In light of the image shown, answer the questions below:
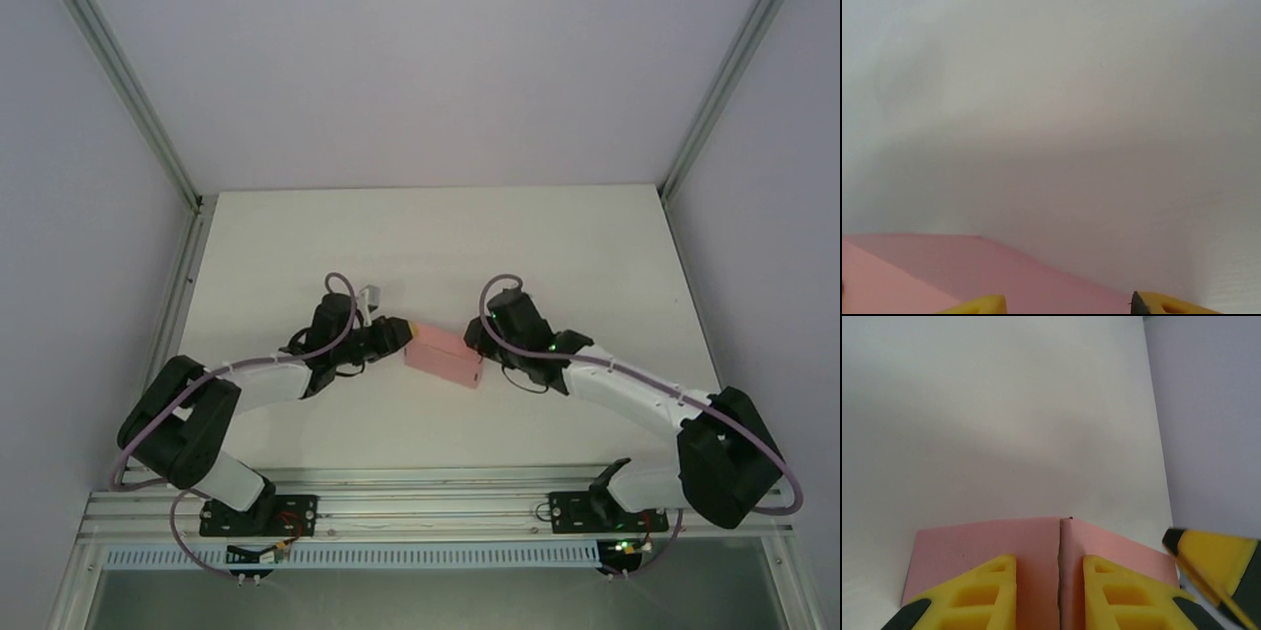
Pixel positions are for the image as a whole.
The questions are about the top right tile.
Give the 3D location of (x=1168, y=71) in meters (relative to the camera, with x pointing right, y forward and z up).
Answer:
(0.063, 0.190, 0.046)

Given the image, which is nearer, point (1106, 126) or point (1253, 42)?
point (1253, 42)

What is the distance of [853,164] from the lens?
34.2cm

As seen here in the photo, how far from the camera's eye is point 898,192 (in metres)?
0.299

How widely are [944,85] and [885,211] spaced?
0.121 meters

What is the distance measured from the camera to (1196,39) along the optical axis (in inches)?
7.24

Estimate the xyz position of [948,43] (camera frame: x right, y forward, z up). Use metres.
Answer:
(-0.083, 0.291, 0.091)

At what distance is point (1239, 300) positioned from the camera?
0.506 ft

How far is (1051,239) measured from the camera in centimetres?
21.3

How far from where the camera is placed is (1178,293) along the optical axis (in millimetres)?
169

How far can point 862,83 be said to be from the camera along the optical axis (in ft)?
1.157

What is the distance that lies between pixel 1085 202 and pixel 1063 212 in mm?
17

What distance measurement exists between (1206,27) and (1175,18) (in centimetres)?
1.8

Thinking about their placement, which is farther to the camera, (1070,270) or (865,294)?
(1070,270)

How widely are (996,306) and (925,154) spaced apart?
226 millimetres

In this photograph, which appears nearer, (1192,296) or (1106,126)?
(1192,296)

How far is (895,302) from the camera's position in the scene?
135 mm
